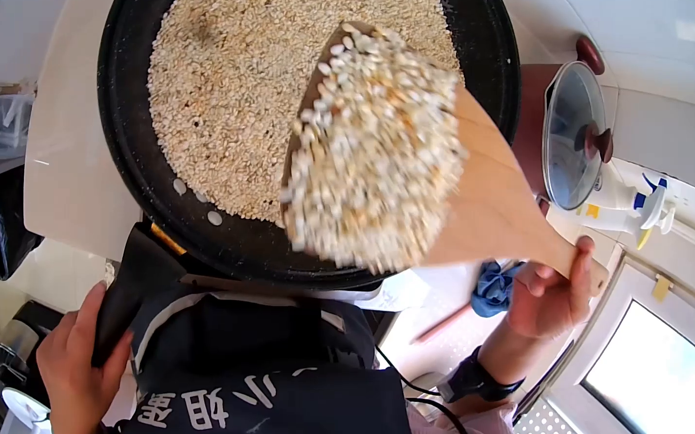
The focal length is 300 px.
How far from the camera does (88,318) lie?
146mm

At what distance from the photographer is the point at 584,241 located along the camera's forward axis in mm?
179

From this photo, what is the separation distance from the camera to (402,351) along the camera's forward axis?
0.554m

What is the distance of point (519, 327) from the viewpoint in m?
0.227

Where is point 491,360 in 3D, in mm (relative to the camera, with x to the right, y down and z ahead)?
(155, 151, 265)

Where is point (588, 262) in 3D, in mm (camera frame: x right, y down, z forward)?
(182, 35, 169)

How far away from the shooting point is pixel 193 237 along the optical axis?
0.616 feet

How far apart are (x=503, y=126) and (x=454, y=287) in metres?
0.388

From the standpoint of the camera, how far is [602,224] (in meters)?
0.447

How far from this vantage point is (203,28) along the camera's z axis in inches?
6.72

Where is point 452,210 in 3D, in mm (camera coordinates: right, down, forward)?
(48, -3, 129)

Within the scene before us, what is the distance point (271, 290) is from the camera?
0.324m

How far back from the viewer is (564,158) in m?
0.409
